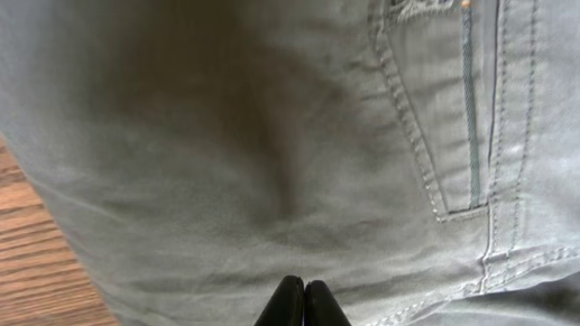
Seen from the camera, the cloth seen at 227,131 lies at a depth of 12.8 centimetres.
Looking at the point at 203,68 and the point at 11,283, the camera sits closer to the point at 203,68.
The Euclidean distance from the point at 190,34 to the point at 488,124 measures 10.8 centimetres.
The point at 445,145 has a depth from the camera of 13.4 centimetres.
Out of the point at 389,311 and the point at 488,124, the one further from the camera is the point at 389,311.
